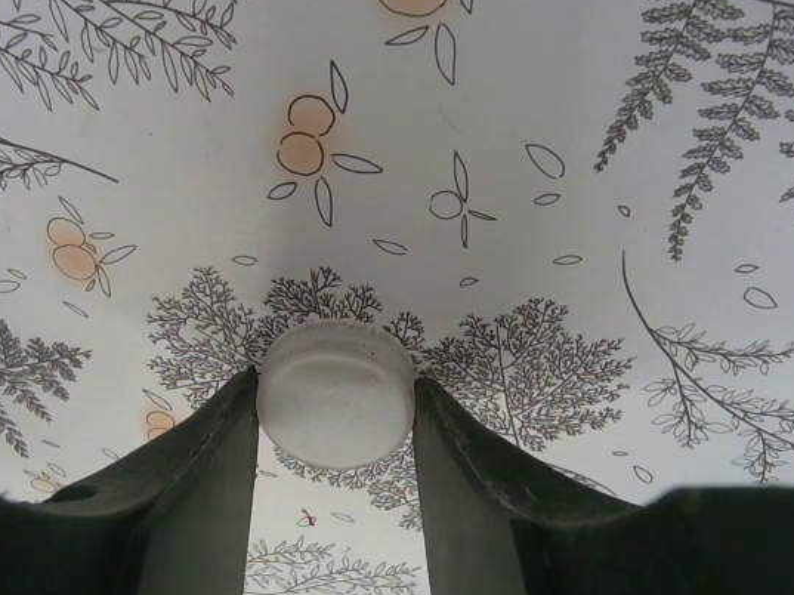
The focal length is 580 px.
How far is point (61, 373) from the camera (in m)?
0.16
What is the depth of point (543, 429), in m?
0.15
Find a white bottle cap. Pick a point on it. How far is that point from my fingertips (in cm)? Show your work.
Where the fingertips would meet: pixel (337, 388), depth ≈ 14.9 cm
White bottle cap: pixel (337, 390), depth ≈ 13.5 cm
Ahead = object depth - fingertip depth = 13.5 - 14.9 = -1.4 cm
Right of the fingertips ≈ 0.0 cm
Down from the fingertips ≈ -0.1 cm
Distance = √(ahead² + right² + down²) = √((-1.4)² + 0.0² + (-0.1)²) = 1.4 cm
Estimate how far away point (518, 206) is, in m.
0.12
